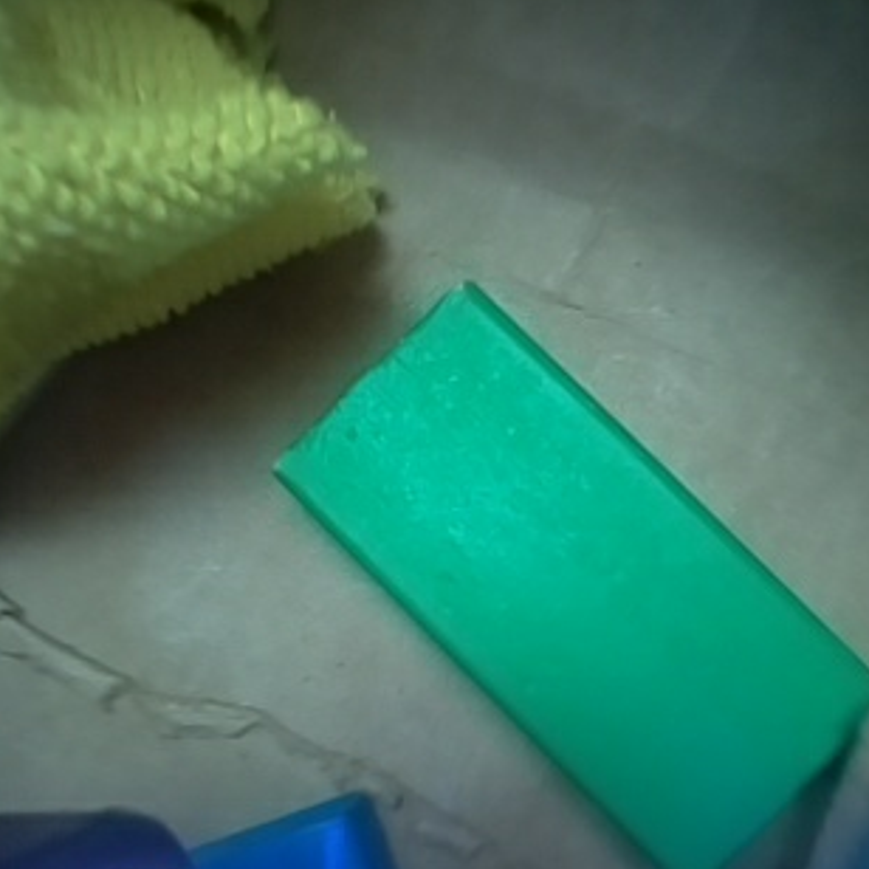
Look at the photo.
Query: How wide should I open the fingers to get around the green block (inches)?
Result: 1.1 inches
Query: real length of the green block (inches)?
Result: 2.3 inches
